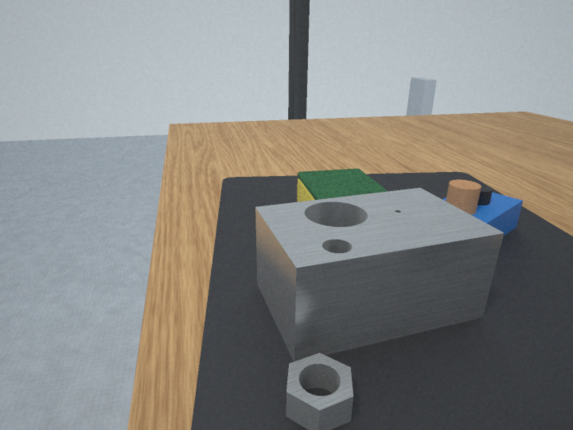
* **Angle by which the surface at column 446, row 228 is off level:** 0 degrees
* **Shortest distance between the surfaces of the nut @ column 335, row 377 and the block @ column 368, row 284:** 14 millimetres
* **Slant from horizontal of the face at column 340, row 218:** 90 degrees
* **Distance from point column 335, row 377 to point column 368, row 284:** 53 millimetres
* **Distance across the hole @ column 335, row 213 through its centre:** 43 millimetres
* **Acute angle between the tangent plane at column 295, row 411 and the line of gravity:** 0 degrees
